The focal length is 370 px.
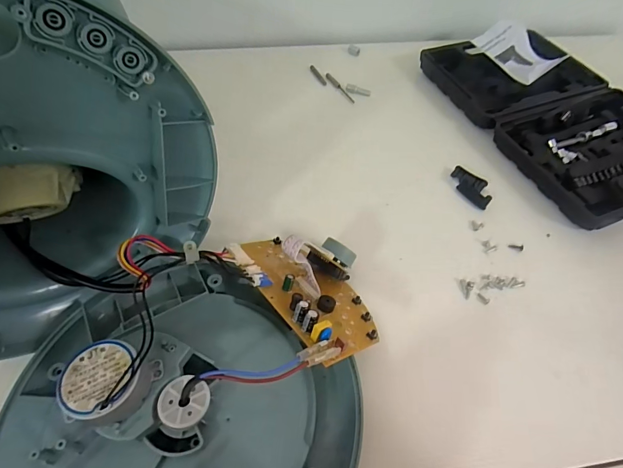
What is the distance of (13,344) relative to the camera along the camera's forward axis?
0.29 meters

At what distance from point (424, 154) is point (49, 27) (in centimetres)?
36.1

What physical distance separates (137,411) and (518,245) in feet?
1.17

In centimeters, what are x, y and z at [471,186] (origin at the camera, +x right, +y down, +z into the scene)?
(17.9, -5.3, 40.6)

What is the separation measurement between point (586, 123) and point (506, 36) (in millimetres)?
166

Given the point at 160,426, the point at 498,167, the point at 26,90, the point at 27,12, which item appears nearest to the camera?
the point at 27,12

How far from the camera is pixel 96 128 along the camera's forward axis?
265 millimetres

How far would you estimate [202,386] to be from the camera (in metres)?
0.26

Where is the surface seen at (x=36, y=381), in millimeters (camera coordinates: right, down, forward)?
(-197, 106, 281)

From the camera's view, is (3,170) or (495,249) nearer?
(3,170)

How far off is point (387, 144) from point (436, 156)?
0.06 meters

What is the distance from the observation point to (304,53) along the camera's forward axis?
56.9cm

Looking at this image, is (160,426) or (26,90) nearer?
(26,90)

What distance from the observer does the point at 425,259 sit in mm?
360

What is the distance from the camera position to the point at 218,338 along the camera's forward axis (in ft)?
0.98

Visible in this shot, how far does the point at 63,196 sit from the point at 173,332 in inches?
5.80

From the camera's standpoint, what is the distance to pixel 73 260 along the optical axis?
1.056 ft

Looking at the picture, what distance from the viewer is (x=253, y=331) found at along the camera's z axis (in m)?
0.30

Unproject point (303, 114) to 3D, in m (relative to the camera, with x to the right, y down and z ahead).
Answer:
(-0.009, -0.157, 0.493)

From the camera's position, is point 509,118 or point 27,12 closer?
point 27,12

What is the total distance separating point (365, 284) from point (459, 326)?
9.2 centimetres

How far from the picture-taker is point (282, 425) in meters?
0.26

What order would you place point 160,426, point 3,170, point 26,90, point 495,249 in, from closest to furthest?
1. point 26,90
2. point 160,426
3. point 3,170
4. point 495,249
